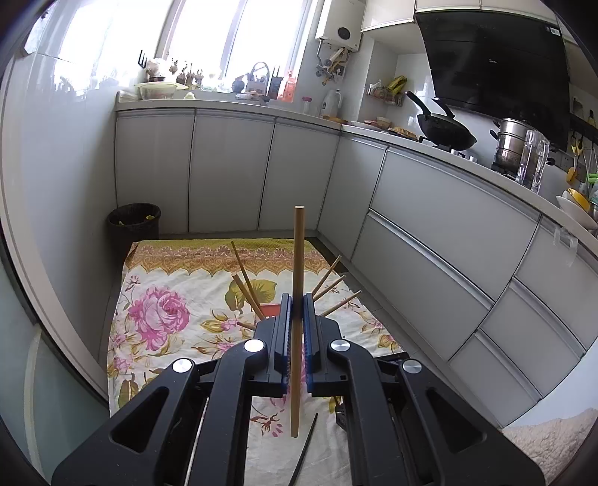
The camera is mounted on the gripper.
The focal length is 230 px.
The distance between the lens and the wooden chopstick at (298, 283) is 12 centimetres.
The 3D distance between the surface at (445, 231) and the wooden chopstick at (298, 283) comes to 82 centimetres.
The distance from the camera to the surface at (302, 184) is 131 centimetres.
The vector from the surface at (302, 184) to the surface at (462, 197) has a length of 88 centimetres.
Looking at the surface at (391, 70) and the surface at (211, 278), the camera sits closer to the surface at (211, 278).
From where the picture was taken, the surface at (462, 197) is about 65 centimetres away.
